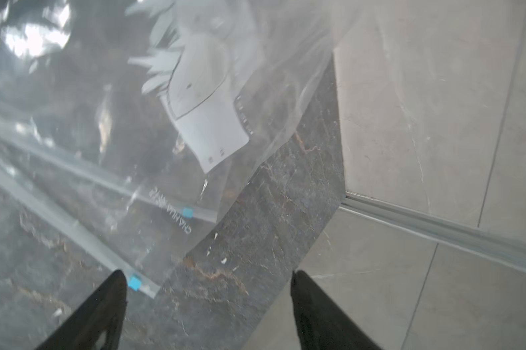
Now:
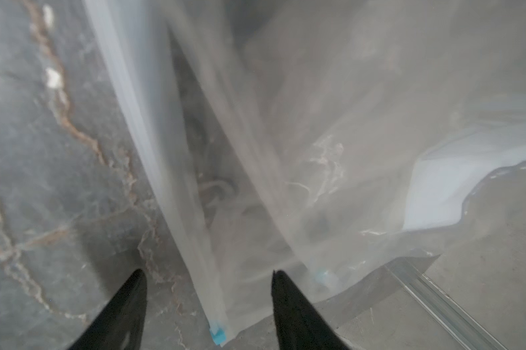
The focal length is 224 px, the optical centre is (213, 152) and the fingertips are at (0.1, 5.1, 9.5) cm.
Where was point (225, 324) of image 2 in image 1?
[138, 271]
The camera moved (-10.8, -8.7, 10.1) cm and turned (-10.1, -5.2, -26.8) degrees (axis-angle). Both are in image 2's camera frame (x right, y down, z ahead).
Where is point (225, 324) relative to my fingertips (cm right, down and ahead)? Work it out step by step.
Match in image 1: (138, 271)
Lens distortion: small
With the camera's turn undone = (138, 271) rotated by (10.1, 5.2, 26.8) degrees = (130, 186)
Shift in y = 186 - 324 = -138 px
Pixels from centre = 186 - 152 = 34 px
Depth = (focal length * move down - pixels from centre * move ahead) / shift = (224 * (-8.7) - 34 * 10.1) / (-138) = (-1948.8 - 343.4) / (-138) = -2292.2 / (-138) = 16.6 cm
Right of the camera ≈ 0.9 cm
Down from the camera ≈ 11.9 cm
From the fingertips = (right, down, depth) - fingertips = (0.9, 11.9, 16.6) - (0.1, 5.1, 9.5) = (0.8, 6.8, 7.1) cm
If I closed now, would that point be between the fingertips? no
